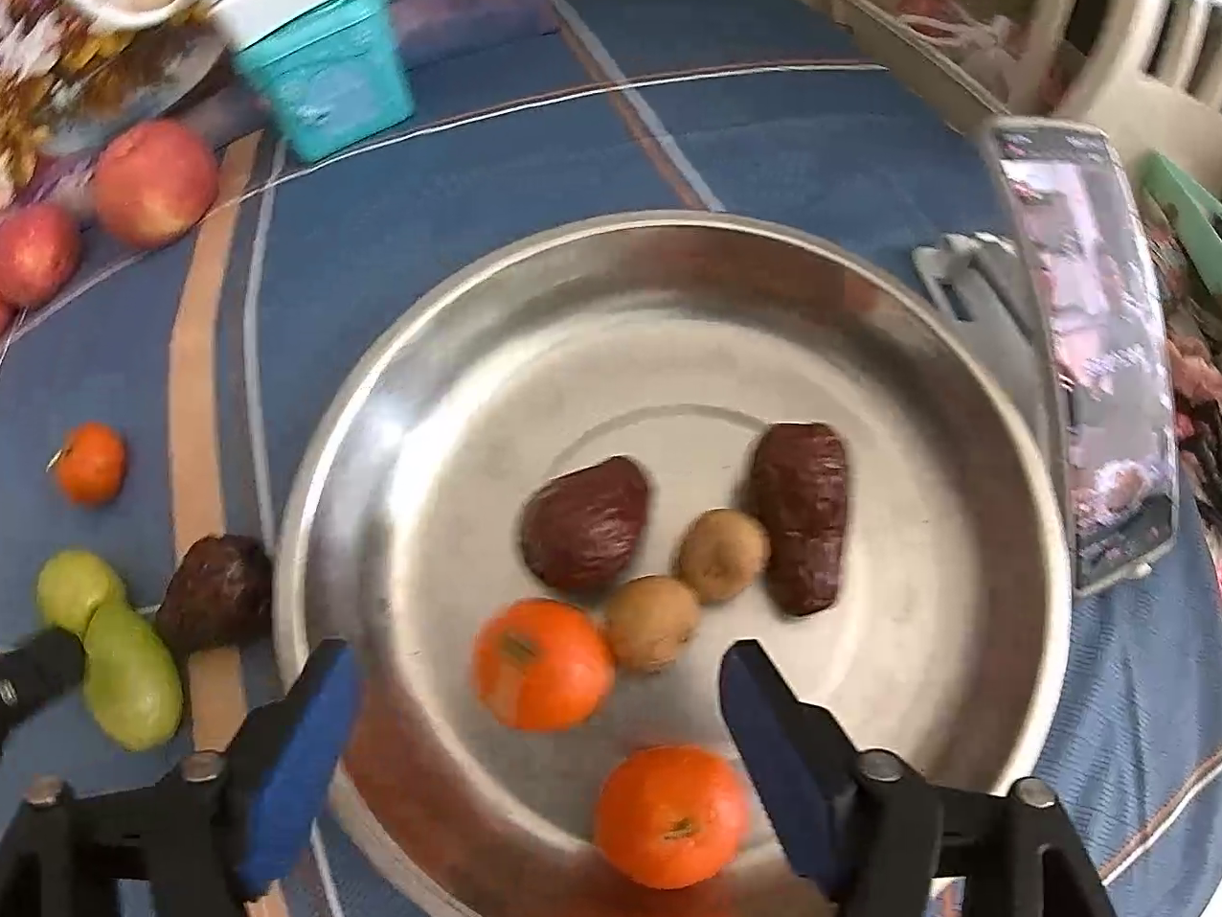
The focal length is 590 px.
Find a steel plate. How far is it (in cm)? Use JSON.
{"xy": [658, 339], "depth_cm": 20.1}
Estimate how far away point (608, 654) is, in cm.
15.3
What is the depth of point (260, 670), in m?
0.185
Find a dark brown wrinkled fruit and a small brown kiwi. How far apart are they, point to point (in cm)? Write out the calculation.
Dark brown wrinkled fruit: at (583, 525), depth ≈ 15.5 cm
Small brown kiwi: at (652, 616), depth ≈ 15.0 cm
Offset across the image ≈ 3.0 cm
Depth offset = 15.5 − 15.0 = 0.5 cm
Distance = √(offset across the image² + depth offset²) = √(3.0² + 0.5²) = 3.0 cm
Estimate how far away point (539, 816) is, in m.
0.154
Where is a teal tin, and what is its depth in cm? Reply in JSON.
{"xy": [328, 72], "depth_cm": 23.2}
